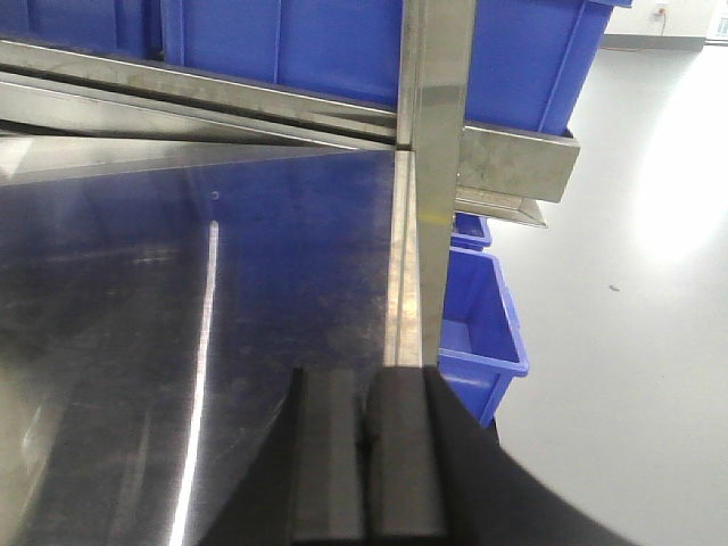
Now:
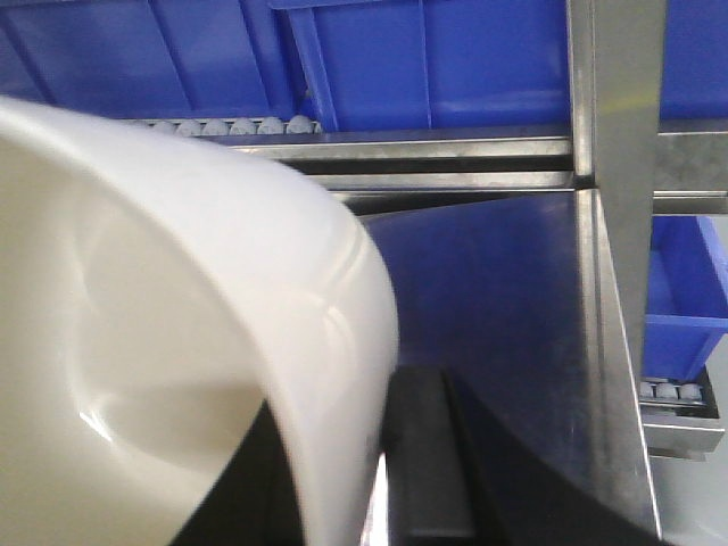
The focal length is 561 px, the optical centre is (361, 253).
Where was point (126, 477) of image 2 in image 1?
out of view
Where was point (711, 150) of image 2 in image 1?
[506, 148]
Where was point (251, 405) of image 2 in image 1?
out of view
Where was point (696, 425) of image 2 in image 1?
hidden
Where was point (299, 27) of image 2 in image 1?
out of view
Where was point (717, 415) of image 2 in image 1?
hidden
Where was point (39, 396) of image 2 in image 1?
out of view
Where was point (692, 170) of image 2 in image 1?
[490, 165]
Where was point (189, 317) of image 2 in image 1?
out of view
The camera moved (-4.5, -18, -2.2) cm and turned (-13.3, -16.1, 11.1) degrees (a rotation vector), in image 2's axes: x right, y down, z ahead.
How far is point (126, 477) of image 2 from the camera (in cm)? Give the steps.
Same point in image 1: out of view, so can't triangulate
Depth by eye ≈ 16.3 cm
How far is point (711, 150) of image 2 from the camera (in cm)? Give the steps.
Same point in image 1: (506, 148)
Lens distortion: small
Without the rotation = (506, 148) rotated by (13.3, 16.1, -11.1) degrees = (671, -69)
Parallax in y = -69 - 150 = -219 px
Pixels from centre = -69 - 253 = -322 px
Depth = (focal length · move down - pixels from centre · move ahead) / parallax = (561 · (-18) - (-322) · (-2.2)) / (-219) = (-10098 - 708.4) / (-219) = -10806.4 / (-219) = 49.3 cm
